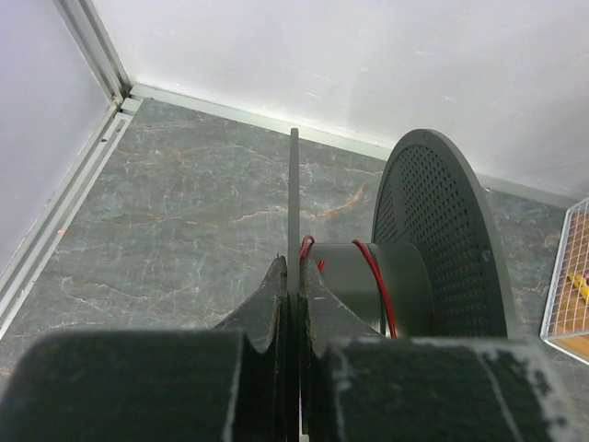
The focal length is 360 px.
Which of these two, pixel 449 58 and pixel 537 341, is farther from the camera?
pixel 537 341

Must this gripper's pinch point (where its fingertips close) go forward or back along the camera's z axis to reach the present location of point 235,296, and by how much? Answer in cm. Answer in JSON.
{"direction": "forward", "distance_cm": 27.3}

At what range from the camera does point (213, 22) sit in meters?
0.429

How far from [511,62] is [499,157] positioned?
0.155m

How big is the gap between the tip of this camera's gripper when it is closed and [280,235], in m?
0.309

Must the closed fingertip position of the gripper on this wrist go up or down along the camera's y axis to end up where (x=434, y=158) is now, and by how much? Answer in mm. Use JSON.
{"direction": "up", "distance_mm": 48}

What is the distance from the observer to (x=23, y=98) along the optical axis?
419mm

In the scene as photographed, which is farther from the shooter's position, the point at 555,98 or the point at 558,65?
the point at 555,98

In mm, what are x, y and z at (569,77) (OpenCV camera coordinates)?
(282, -151, 374)

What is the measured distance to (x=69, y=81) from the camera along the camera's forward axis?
1.573 feet

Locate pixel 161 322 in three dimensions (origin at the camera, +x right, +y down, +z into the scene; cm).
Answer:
(-15.6, 11.3, 40.4)

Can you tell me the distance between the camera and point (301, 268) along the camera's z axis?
136 millimetres

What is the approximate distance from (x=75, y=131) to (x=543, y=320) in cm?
66.9

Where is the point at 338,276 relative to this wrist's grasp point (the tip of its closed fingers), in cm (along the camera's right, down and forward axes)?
(2.0, 0.6, 2.0)

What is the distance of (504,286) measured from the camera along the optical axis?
0.387 feet

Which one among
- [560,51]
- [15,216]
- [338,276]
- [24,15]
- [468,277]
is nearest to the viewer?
[468,277]

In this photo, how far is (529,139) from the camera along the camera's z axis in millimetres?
457

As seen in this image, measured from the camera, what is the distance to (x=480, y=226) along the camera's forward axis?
0.130 m

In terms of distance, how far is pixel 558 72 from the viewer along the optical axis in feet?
1.221

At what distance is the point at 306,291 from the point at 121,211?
0.418m

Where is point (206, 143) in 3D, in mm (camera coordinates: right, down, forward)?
(-132, -110, 507)

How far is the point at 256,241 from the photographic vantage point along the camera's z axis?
0.451 m

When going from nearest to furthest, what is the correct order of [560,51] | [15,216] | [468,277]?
[468,277], [560,51], [15,216]

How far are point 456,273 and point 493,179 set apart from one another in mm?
437

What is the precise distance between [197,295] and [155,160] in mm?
198

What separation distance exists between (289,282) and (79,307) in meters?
0.387

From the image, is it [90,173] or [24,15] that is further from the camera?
[90,173]
